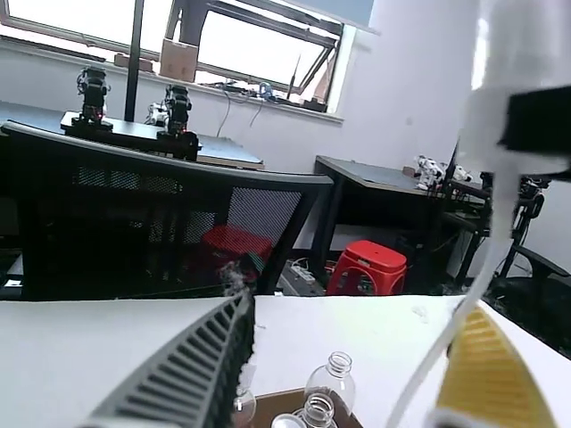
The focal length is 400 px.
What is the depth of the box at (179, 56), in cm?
170.8
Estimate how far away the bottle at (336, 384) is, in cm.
31.7
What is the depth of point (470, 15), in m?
2.382
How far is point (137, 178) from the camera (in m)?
0.566
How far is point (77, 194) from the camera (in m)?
0.574
